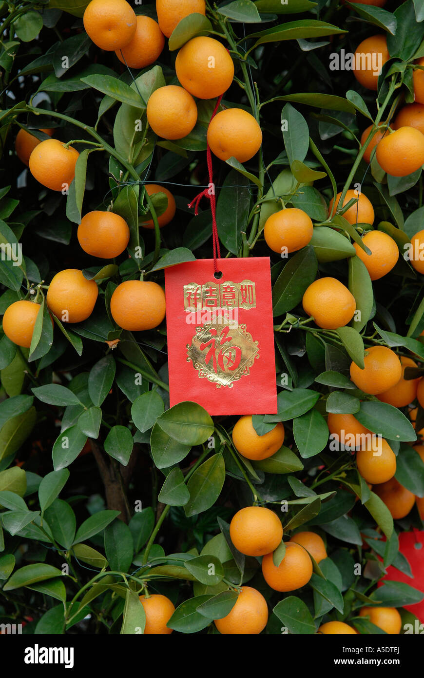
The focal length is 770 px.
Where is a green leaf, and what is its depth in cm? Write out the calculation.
Pixel: (294, 281)
Edge pixels: (274, 315), (312, 247)
Apparent size = √((312 − 274)² + (315 − 247)²) = 78 px
Real size ≈ 5.8 cm
Distance from the camera = focal length × real size / apparent size = 770 × 5.8 / 78 = 57.3 cm
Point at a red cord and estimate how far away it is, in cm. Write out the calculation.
Pixel: (210, 196)
Edge pixels: (215, 272), (218, 97)
Apparent size = √((218 − 215)² + (272 − 97)²) = 175 px
Real size ≈ 12.9 cm
Distance from the camera = focal length × real size / apparent size = 770 × 12.9 / 175 = 56.8 cm
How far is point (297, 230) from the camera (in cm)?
53.7
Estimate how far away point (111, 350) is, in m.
0.588
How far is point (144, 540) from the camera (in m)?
0.613
